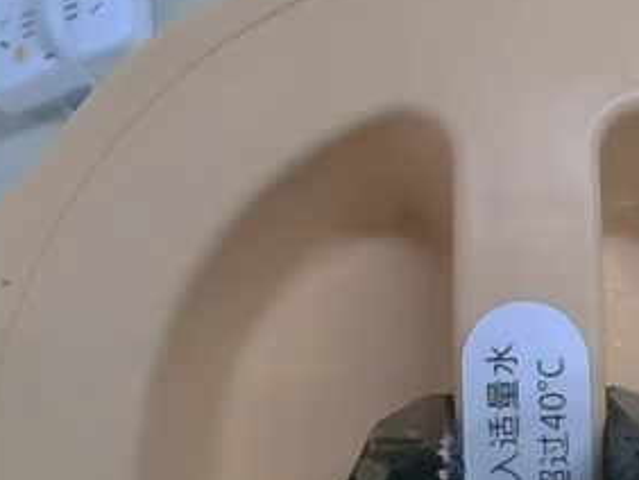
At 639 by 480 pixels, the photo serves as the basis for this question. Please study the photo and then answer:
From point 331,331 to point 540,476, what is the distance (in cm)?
4.1

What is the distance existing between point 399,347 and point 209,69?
4.3 cm

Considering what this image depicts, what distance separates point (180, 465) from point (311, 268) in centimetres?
3.1

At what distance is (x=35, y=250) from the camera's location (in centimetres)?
11.4

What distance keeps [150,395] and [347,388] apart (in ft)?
0.087

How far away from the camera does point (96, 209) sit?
114 millimetres

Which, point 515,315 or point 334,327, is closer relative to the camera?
point 515,315

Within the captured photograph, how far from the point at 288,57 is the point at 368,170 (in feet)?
0.055

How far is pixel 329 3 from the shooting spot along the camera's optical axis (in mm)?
116

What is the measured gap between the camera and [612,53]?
0.107 meters

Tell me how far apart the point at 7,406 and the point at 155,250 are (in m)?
0.025

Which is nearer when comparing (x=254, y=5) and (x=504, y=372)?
(x=504, y=372)

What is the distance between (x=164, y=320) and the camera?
10.9 cm

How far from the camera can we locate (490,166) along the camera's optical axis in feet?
0.339

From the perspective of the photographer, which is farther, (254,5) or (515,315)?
(254,5)

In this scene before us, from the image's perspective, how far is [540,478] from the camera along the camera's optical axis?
0.288 feet

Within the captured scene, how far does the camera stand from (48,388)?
10.8cm

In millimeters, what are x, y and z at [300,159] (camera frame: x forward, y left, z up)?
(112, 2, 10)

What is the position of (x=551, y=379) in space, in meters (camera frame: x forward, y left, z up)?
(0.090, -0.024, -0.014)

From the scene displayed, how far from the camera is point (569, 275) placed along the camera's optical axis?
0.095 m

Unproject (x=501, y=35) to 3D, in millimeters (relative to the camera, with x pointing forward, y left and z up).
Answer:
(110, -22, 25)
